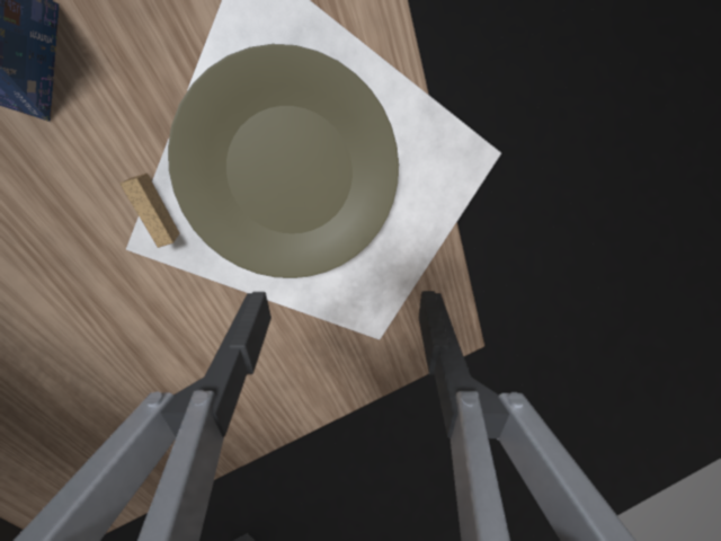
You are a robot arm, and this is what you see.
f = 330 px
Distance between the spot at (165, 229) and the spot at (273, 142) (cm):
15 cm
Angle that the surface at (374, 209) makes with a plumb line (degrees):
67 deg
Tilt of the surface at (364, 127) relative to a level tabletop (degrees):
23 deg
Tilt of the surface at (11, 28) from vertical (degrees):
0 deg
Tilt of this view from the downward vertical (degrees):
29 deg
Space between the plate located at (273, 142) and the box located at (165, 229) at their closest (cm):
2 cm
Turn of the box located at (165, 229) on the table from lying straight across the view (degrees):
76 deg
